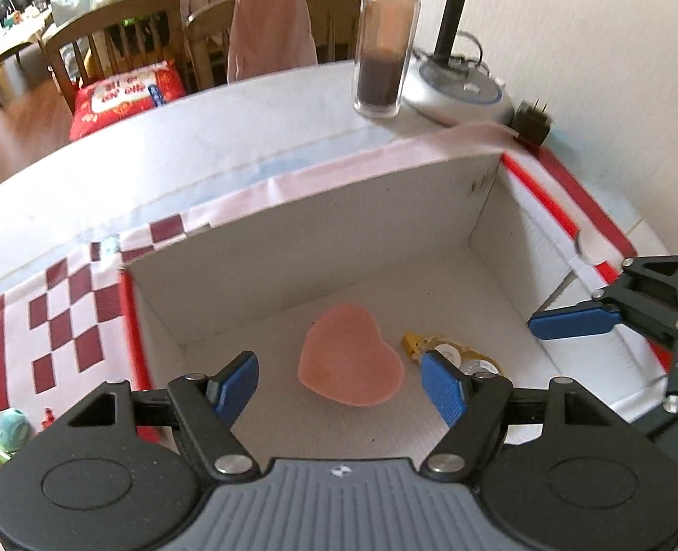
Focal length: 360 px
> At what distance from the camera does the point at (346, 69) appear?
In camera coordinates, the point at (346, 69) has a depth of 19.1 inches.
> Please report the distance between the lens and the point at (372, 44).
The photo places the point at (372, 44) at a depth of 13.5 inches.
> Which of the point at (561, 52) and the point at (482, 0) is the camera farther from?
Measured from the camera, the farther of the point at (561, 52) and the point at (482, 0) is the point at (482, 0).
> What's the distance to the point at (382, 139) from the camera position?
The z-distance from the camera to the point at (382, 139) is 15.8 inches.
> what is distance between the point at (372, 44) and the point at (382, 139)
The distance of the point at (372, 44) from the point at (382, 139) is about 4.5 inches.
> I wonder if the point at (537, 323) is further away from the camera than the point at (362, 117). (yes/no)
no
